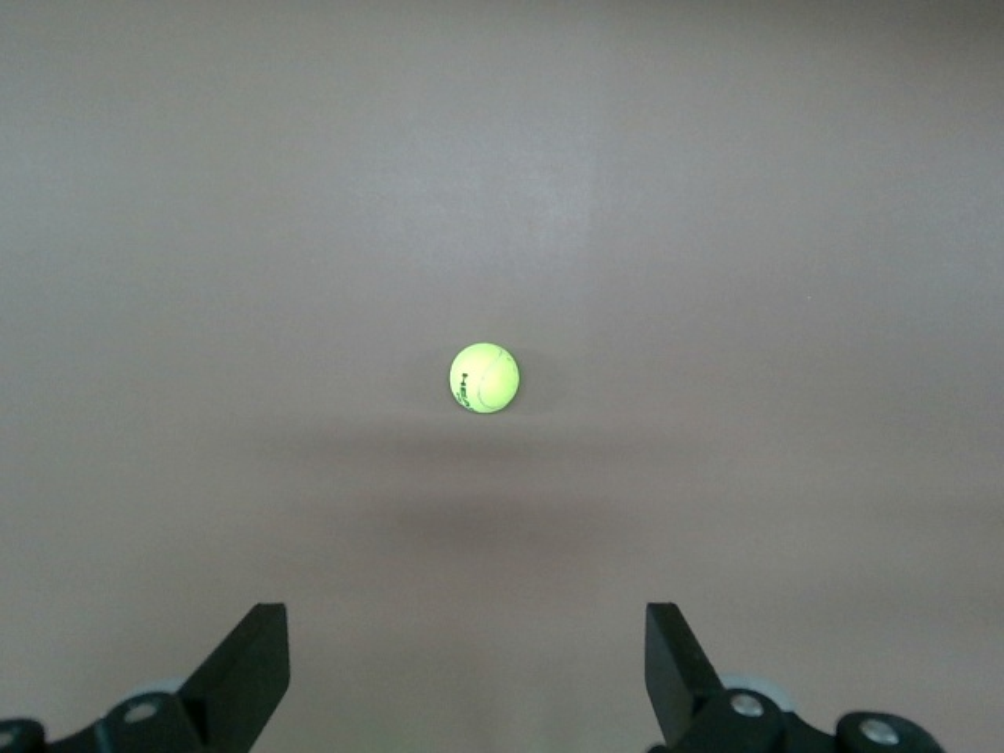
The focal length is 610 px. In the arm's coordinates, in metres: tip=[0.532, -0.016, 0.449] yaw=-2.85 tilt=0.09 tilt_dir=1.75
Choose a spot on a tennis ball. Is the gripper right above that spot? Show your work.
Tennis ball: at (482, 372)
Where the gripper would land: (500, 374)
Offset right in the picture ≈ -0.016 m
Offset up in the picture ≈ 0.003 m
Picture right, in the arm's axes = (cos(yaw), sin(yaw)) = (cos(-2.85), sin(-2.85)) = (-0.958, -0.287)
Picture up, in the arm's axes = (-sin(yaw), cos(yaw)) = (0.287, -0.958)
Move = offset right × picture right + offset up × picture up = -0.016 × (-0.958, -0.287) + 0.003 × (0.287, -0.958) = (0.016, 0.002) m
Target = tip + move = (0.532, -0.016) + (0.016, 0.002) = (0.548, -0.014) m
Distance to move = √(0.016² + 0.002²) = 0.016 m
Lined up (within 0.02 m)? 0.016 < 0.02, so yes
